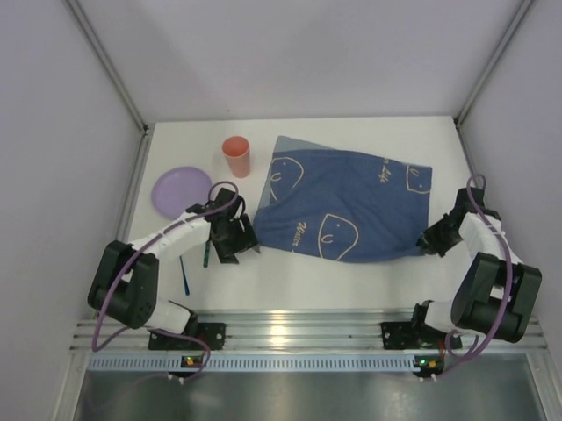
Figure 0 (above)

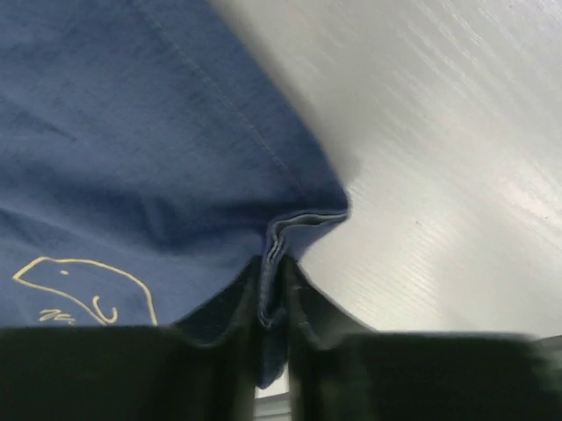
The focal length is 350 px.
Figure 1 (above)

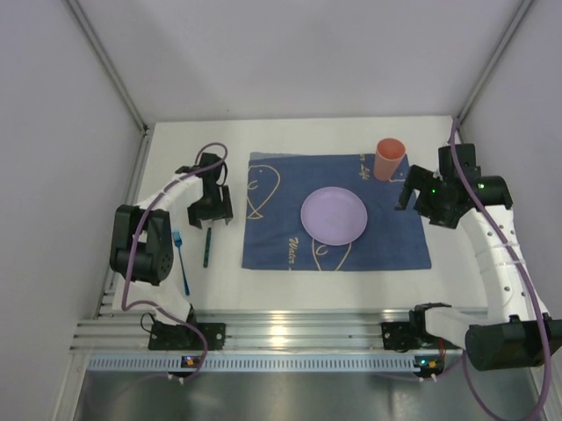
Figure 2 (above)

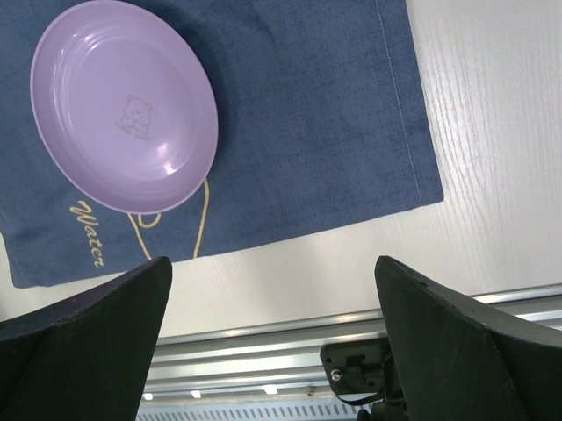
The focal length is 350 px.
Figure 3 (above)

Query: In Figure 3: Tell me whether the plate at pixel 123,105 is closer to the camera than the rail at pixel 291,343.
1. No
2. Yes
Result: 2
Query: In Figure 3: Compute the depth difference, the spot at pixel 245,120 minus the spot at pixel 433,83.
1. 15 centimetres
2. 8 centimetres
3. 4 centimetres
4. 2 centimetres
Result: 3
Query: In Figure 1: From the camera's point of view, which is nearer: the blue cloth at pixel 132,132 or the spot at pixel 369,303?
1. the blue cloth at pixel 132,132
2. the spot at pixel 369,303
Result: 1
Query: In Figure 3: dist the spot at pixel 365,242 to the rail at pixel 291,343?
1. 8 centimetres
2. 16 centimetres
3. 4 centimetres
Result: 2
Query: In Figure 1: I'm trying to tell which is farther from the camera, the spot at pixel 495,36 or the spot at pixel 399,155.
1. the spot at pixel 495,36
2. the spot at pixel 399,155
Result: 2
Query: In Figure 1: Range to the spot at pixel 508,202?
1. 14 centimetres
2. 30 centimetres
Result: 1
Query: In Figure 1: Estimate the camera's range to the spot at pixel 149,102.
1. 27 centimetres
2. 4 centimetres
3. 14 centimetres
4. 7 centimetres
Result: 3
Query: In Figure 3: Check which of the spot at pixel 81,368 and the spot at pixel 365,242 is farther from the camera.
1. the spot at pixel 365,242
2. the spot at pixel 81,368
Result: 1
